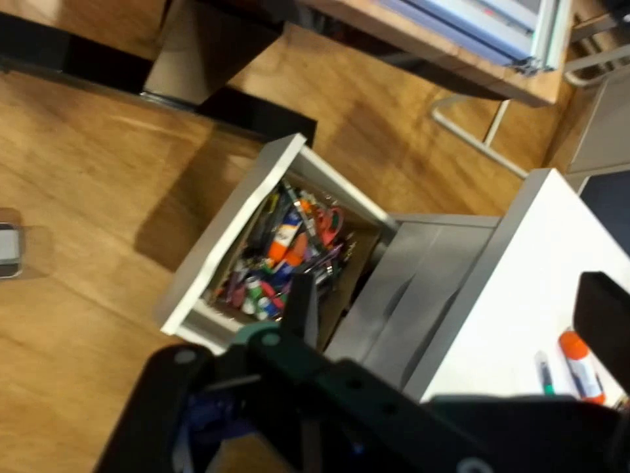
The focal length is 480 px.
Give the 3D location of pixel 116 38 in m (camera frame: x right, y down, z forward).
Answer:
(-0.413, -0.415, 1.049)

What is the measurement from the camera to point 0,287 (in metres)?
0.997

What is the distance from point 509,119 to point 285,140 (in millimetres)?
1056

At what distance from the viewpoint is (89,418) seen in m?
1.077

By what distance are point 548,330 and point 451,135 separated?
0.991m

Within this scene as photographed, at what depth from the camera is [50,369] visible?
1042mm

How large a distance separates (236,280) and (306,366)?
66.4 cm

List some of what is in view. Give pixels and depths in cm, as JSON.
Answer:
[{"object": "glue", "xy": [582, 369], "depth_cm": 56.8}, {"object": "marker", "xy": [546, 376], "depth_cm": 56.1}]

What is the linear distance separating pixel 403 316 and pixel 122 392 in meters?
0.742

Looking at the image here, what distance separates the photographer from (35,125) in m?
1.005

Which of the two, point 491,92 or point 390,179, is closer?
point 491,92

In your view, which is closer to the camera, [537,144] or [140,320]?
[140,320]

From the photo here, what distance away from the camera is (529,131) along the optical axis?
5.122 feet

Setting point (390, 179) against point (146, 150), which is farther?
point (390, 179)

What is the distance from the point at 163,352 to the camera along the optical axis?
0.367 ft

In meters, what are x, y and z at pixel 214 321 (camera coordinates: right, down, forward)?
(-0.152, 0.130, 0.751)

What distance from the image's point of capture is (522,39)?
1.448 ft

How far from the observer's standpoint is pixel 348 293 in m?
0.810
